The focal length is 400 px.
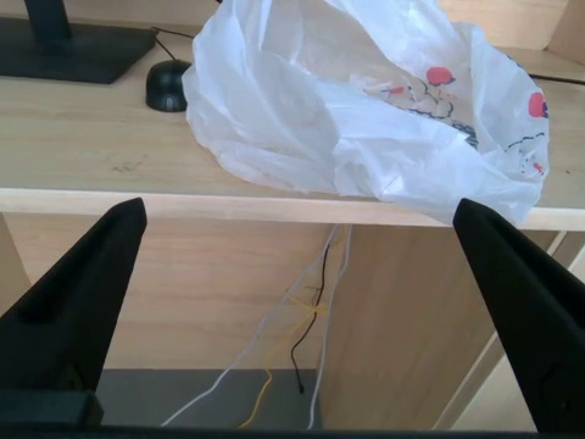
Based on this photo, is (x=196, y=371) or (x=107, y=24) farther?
(x=196, y=371)

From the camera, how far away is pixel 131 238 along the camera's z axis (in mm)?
120

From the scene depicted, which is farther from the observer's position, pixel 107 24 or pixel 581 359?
pixel 107 24

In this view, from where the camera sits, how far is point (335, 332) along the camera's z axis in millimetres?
947

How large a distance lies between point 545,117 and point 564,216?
0.112m

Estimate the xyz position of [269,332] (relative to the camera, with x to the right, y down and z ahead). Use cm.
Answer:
(-6.4, 30.1, 104.5)

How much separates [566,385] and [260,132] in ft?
0.721

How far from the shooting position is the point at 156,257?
0.887 meters

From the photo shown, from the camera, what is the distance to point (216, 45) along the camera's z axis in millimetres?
282

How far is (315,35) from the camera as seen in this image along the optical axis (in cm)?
44.1

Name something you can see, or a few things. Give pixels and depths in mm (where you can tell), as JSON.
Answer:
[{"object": "bag", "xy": [373, 99]}, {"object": "mouse", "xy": [167, 84], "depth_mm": 360}]

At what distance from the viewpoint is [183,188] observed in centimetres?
26.1

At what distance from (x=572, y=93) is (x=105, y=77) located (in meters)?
0.564

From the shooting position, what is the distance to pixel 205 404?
1.061m

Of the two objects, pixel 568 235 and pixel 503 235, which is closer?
pixel 503 235

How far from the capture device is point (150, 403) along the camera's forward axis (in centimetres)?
104.7

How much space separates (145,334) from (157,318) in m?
0.081

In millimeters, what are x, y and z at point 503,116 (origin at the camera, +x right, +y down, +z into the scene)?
(167, -82, 323)
